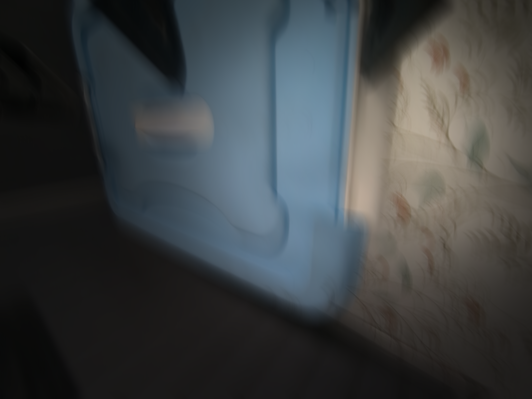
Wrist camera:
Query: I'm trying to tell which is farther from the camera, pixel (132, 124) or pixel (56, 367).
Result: pixel (56, 367)
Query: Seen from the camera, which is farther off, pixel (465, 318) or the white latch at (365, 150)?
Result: pixel (465, 318)
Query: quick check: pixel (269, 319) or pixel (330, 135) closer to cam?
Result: pixel (330, 135)
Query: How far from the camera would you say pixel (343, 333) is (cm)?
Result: ~37.1cm
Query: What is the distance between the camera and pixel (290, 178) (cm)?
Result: ~13.4cm
